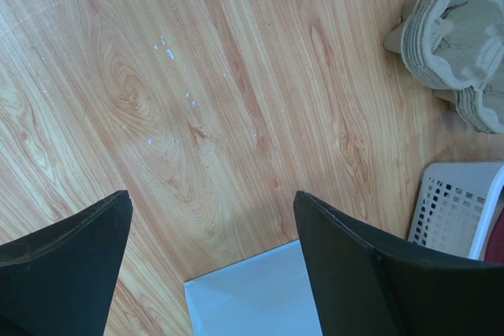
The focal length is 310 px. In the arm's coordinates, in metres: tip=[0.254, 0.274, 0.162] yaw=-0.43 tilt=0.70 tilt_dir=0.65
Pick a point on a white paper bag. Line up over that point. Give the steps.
White paper bag: at (256, 296)
Spot straight below the gripper: (153, 138)
Offset right in the image ~ 0.080 m
Offset up in the image ~ -0.151 m
Image right, in the arm's axes = (cos(yaw), sin(yaw)) = (cos(-0.43), sin(-0.43)) = (0.909, -0.417)
Image up, in the arm's axes = (-sin(yaw), cos(yaw)) = (0.417, 0.909)
Move = offset right * image right + offset up * image up = 0.080 * (0.909, -0.417) + (-0.151) * (0.417, 0.909) = (0.010, -0.171) m
Goal = tip + move = (0.254, 0.274) + (0.010, -0.171) = (0.264, 0.103) m
Length of the move = sqrt(0.010**2 + (-0.171)**2) = 0.171 m
Lined up before the move (within 0.02 m)? 0.171 >= 0.02, so no
